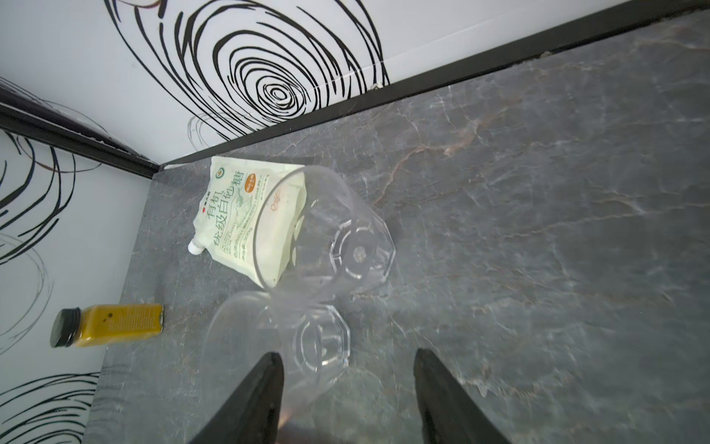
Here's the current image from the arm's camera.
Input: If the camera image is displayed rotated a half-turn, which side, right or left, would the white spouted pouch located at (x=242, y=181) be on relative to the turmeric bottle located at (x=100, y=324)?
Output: left
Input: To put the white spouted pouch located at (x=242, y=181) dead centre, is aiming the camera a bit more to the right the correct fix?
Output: no
